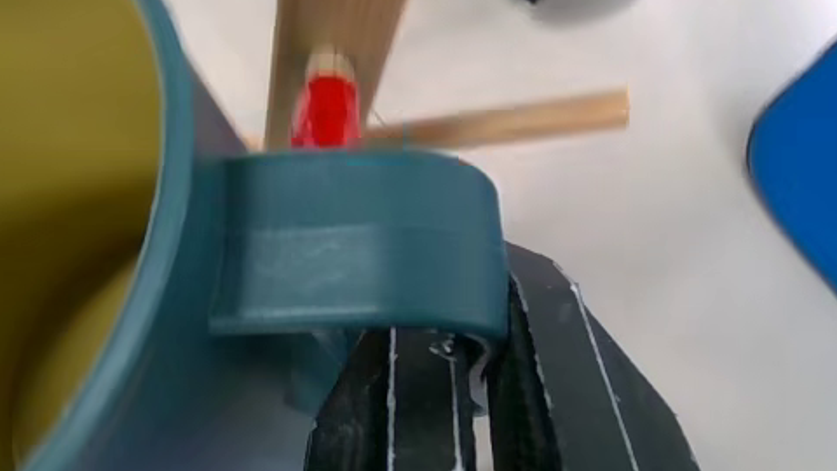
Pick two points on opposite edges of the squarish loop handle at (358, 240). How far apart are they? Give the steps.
Physical size ≈ 1.7 cm
Edges: (357, 328), (360, 151)
Apparent size = √((360 - 357)² + (328 - 151)²) = 177 px
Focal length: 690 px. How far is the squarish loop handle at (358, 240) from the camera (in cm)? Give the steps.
Distance = focal length · physical size / apparent size = 690 · 1.7 / 177 = 6.6 cm
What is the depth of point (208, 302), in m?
0.065
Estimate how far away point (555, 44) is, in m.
0.328
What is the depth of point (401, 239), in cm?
6.7
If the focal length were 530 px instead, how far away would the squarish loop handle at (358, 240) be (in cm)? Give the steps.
Distance = focal length · physical size / apparent size = 530 · 1.7 / 177 = 5.1 cm
